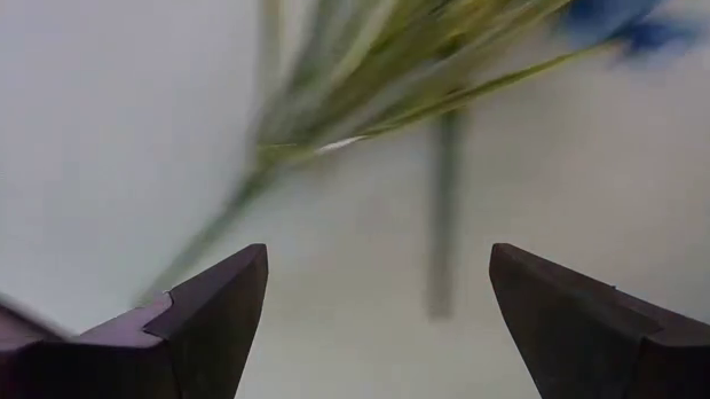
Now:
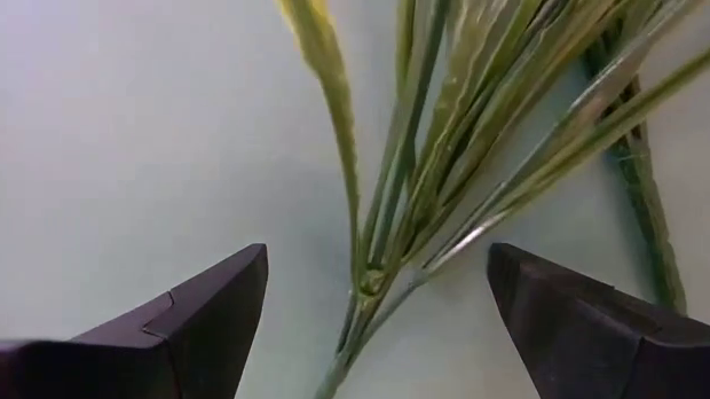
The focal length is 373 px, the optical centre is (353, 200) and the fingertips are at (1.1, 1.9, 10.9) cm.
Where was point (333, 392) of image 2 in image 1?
[222, 232]
